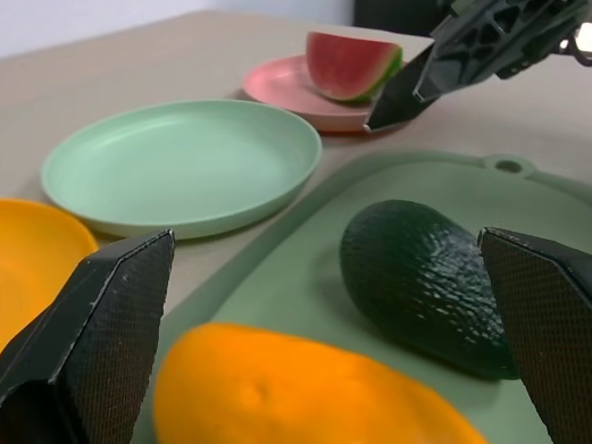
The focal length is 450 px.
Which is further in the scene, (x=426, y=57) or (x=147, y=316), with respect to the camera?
(x=426, y=57)

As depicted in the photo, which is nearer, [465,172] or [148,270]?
[148,270]

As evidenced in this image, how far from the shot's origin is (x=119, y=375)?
0.070 m

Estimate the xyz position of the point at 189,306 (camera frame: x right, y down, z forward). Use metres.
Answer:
(-0.052, 0.041, 0.217)

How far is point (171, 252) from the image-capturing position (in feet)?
0.325

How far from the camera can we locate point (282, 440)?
0.107 meters

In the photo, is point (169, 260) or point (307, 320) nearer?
point (169, 260)

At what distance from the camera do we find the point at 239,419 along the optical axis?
0.372 feet

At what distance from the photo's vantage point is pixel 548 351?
7.6 centimetres

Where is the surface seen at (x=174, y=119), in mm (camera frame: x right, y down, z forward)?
(-109, -92, 397)

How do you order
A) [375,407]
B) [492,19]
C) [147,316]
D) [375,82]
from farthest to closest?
1. [375,82]
2. [492,19]
3. [375,407]
4. [147,316]

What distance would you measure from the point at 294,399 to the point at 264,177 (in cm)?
21.6

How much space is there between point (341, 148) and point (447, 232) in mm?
189

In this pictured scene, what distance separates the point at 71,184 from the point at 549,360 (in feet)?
1.026

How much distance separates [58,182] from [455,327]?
27.4 centimetres

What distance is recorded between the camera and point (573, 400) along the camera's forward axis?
7.0 cm

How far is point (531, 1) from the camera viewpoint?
0.179 m

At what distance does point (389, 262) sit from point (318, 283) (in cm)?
5.6

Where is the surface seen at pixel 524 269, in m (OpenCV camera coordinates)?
(0.043, 0.009, 0.084)

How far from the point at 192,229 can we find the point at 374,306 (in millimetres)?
120

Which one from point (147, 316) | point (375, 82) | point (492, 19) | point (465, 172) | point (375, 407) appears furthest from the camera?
point (375, 82)

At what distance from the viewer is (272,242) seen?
10.18 inches

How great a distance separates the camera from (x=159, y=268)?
92 millimetres
